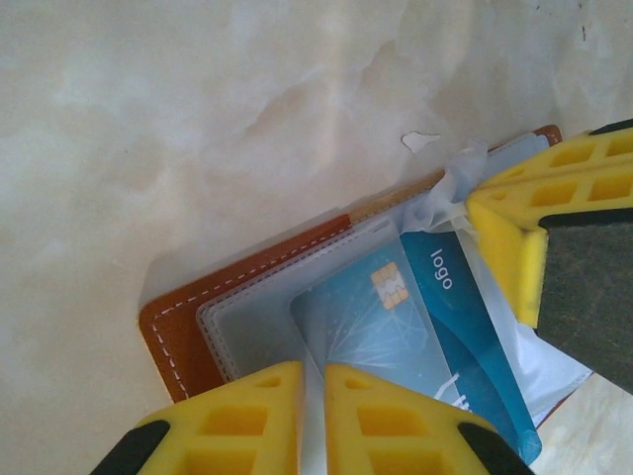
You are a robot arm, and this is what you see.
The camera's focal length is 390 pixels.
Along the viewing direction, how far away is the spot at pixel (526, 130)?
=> 14.9 centimetres
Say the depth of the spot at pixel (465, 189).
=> 11.8 centimetres
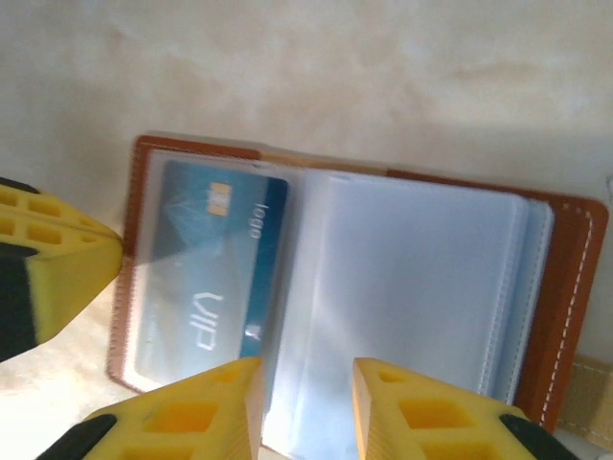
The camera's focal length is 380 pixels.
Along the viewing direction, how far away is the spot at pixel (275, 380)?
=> 12.7 centimetres
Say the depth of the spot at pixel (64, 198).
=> 17.3 centimetres
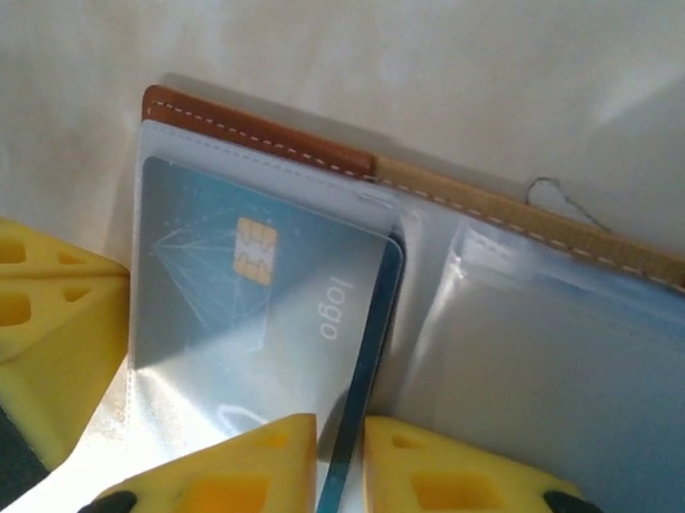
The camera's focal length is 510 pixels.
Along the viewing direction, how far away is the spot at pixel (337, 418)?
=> 9.0 centimetres
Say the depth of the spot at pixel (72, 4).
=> 12.1 centimetres
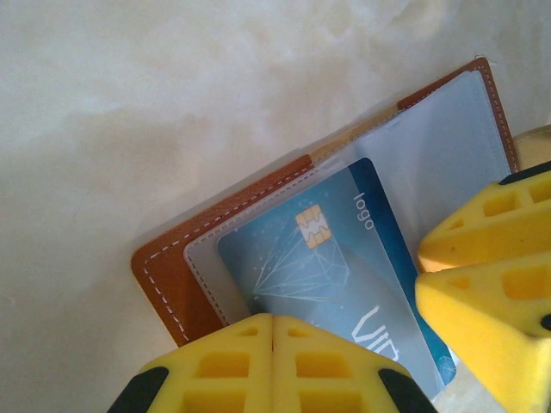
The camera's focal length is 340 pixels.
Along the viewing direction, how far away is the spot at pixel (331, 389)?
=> 5.8 centimetres
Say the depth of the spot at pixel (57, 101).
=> 7.4 centimetres
